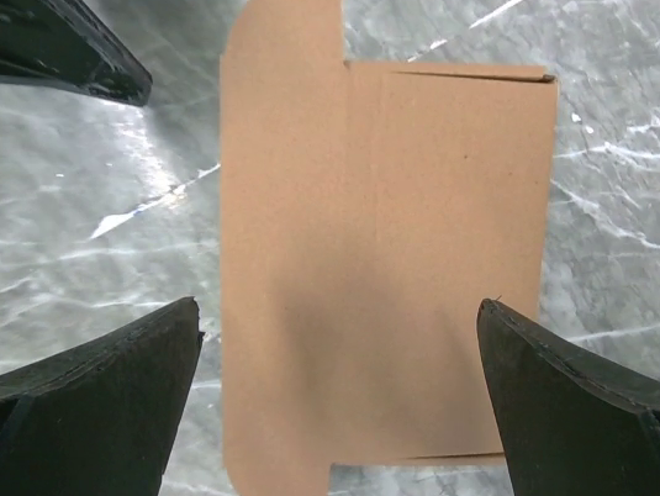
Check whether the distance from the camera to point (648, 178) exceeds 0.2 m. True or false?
true

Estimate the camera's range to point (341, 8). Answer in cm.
19.3

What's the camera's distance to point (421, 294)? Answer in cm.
21.3

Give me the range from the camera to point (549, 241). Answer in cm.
26.4

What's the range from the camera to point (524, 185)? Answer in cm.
20.8

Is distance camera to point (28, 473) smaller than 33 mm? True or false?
false

